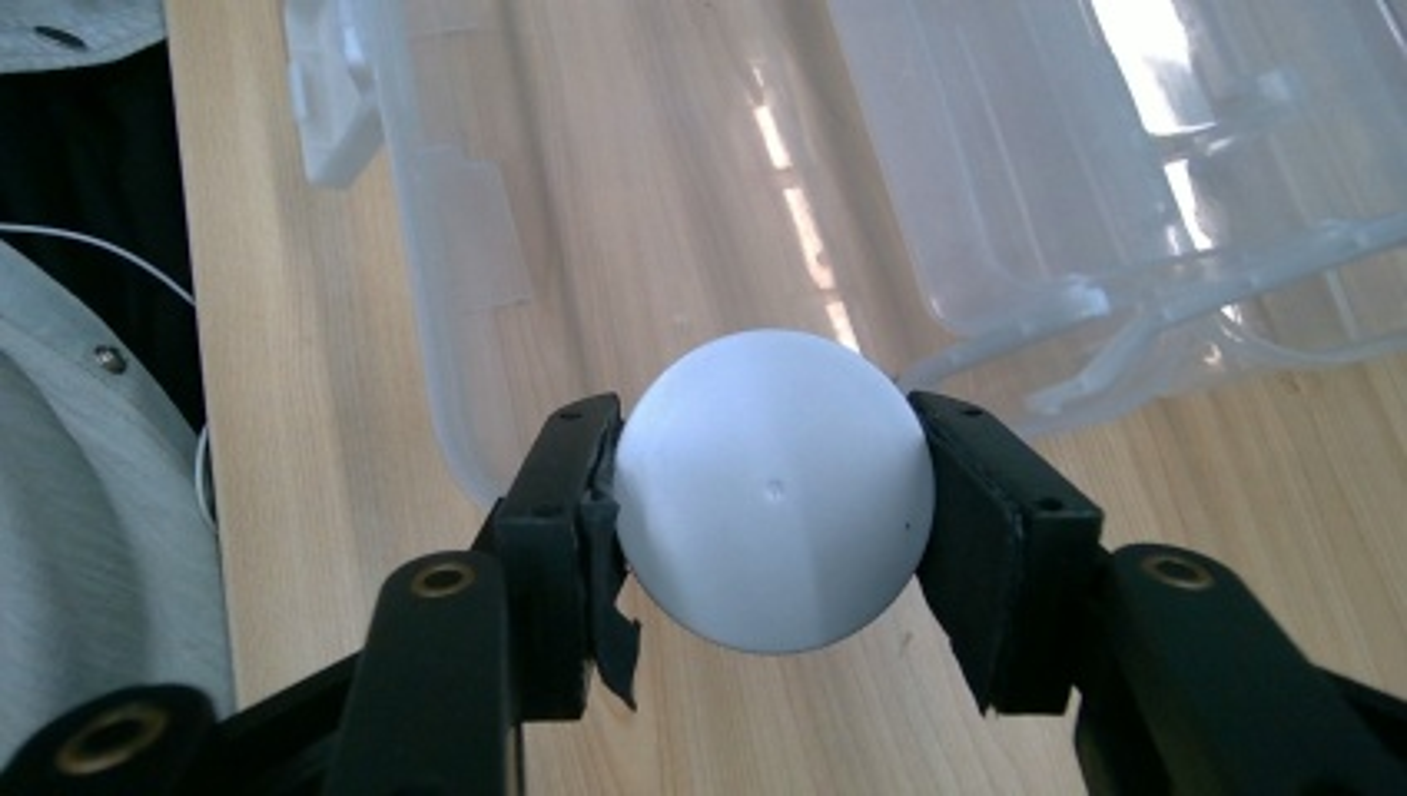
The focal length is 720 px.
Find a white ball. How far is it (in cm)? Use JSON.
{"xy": [774, 469], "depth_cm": 8.7}
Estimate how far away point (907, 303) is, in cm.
28.7
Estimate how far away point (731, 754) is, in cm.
23.8
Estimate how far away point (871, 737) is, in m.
0.245
